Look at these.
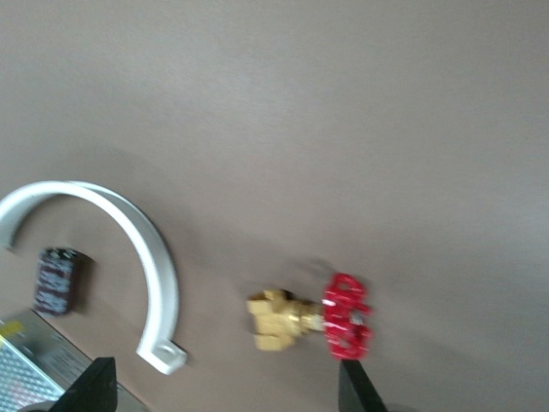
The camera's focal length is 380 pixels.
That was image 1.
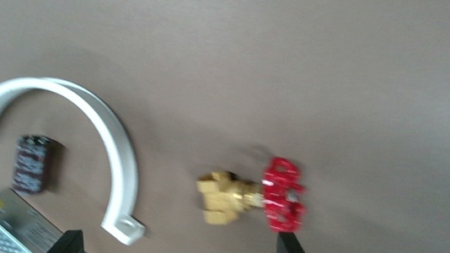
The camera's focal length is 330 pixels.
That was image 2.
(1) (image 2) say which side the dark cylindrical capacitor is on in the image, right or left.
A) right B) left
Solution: B) left
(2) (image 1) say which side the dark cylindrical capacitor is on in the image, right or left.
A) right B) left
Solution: B) left
